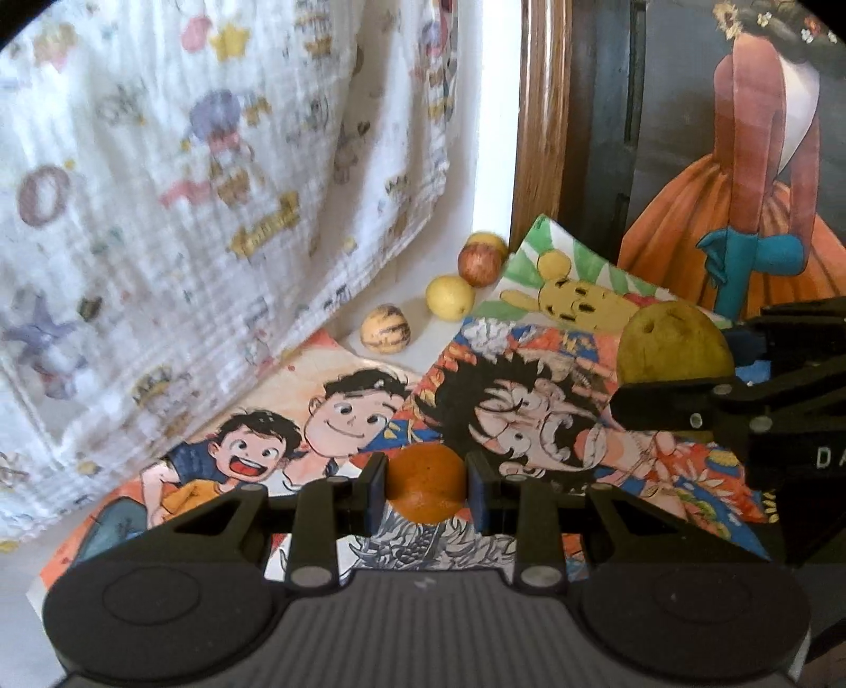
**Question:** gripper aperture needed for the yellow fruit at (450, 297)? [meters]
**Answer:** I'd put it at 0.059 m.

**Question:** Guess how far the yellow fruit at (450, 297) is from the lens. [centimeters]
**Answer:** I'd say 45.9 cm.

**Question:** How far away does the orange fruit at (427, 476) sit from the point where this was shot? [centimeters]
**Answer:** Roughly 13.8 cm.

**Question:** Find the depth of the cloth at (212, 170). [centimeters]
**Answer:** Looks like 21.0 cm.

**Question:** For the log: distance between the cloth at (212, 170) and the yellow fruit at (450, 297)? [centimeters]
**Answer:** Estimated: 30.6 cm.

